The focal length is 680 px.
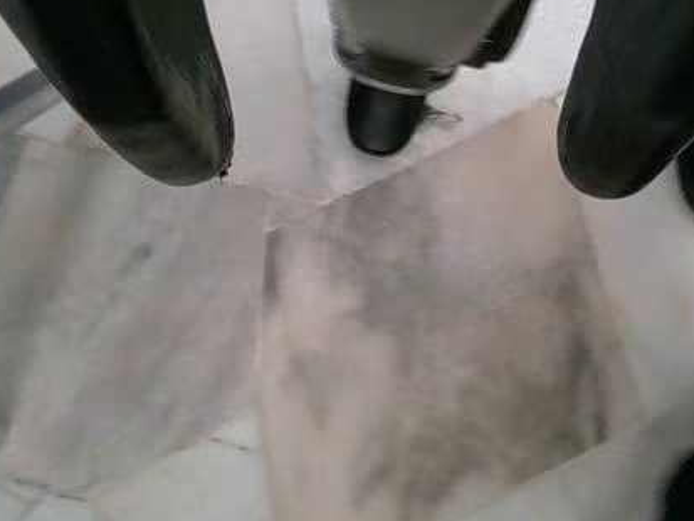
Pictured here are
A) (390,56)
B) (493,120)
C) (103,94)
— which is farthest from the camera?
(493,120)

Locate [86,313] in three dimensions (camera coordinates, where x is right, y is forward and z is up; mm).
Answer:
(-232, 626, -46)

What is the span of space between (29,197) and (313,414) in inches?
12.59

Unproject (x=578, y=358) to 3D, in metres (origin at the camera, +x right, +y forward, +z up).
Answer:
(0.213, 0.616, -0.090)

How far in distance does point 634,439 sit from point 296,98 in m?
0.44

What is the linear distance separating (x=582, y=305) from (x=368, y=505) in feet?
0.88

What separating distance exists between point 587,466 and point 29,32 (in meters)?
0.65

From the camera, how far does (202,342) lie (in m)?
0.63

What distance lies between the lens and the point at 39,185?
24.25 inches

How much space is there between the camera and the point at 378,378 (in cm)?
62.6

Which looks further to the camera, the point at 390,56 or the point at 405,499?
the point at 405,499

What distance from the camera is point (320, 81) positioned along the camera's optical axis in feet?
1.95

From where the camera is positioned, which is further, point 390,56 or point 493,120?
point 493,120

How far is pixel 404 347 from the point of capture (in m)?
0.62

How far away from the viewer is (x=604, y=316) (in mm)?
611

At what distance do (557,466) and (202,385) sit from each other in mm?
332

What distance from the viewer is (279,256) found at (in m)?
0.61

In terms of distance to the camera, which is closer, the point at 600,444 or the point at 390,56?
the point at 390,56

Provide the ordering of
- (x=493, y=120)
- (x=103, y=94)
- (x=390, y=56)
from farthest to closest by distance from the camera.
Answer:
(x=493, y=120)
(x=390, y=56)
(x=103, y=94)

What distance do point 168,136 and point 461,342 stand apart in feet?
1.84

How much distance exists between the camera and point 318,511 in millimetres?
642

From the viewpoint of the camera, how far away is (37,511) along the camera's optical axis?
2.136 feet

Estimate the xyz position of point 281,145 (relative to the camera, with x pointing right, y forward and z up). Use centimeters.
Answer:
(-5.7, 60.2, 10.3)
